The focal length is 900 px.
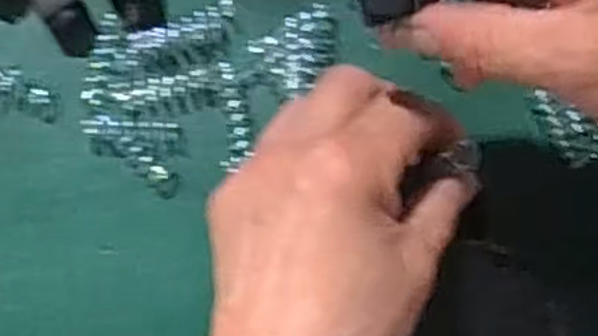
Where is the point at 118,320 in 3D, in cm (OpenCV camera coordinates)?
(-7.4, 6.3, 37.4)

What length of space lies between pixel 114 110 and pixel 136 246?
0.186 feet

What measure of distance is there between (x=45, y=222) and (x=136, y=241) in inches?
1.49

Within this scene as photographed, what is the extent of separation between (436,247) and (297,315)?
57 millimetres

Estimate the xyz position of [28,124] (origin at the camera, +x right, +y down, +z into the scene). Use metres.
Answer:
(-0.110, -0.018, 0.373)

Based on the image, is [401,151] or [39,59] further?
[39,59]

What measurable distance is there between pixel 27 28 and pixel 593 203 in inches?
9.74

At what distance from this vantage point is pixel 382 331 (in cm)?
28.0

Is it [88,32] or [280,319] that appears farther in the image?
[88,32]

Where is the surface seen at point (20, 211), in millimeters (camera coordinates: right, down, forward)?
(-114, 18, 374)

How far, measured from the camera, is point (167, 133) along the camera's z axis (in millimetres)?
375

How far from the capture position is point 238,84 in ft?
1.23

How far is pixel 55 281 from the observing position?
0.37m

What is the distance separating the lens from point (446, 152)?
32.4 centimetres

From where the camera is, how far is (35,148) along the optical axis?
374mm

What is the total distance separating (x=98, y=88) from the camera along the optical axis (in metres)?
0.37

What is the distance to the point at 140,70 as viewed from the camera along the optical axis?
37.4cm

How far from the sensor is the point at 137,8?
0.37 m

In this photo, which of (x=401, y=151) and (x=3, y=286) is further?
(x=3, y=286)

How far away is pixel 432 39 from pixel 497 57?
0.02 meters

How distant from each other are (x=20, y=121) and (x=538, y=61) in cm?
21.8
